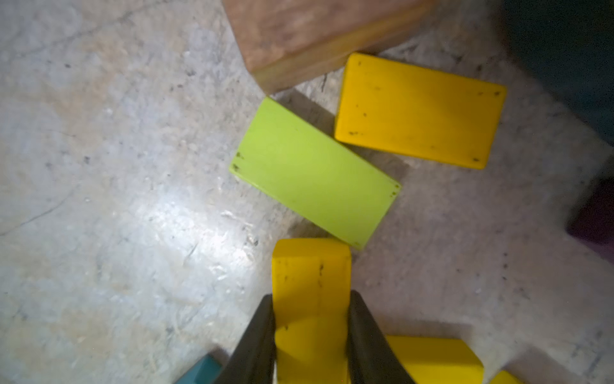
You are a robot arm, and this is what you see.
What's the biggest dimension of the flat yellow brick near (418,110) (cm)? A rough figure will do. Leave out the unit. 6
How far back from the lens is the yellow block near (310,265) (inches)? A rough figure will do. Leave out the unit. 3
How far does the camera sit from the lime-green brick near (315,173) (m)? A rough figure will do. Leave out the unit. 0.08
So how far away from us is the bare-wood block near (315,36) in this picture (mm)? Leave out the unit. 61
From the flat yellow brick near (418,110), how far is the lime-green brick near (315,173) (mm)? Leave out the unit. 44
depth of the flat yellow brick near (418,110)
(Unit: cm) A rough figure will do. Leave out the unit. 8
